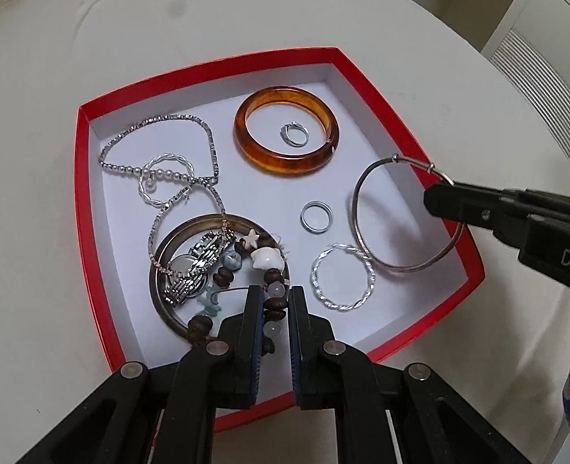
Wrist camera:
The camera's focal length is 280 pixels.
For this image, determine the depth of pixel 42,166. In cm, please. Digits only. 14.9
How much is the distance from pixel 410,40 to pixel 445,163 (cm)? Digits only. 25.3
Tell me how far into the scene pixel 162,435 sits, measured from the camera. In cm, please. Digits only. 4.4
In this picture, how far from the camera is pixel 445,163 (cm)? Digits only. 20.8
Pixel 223,257 is how far from the camera (cm)? Digits only. 14.4
Tell me the distance from the viewpoint to pixel 410,40. In cm, please. Digits only. 31.1
Estimate how far pixel 223,257 lies from pixel 503,132 in the physical scene. In cm, please. Digits only. 37.0
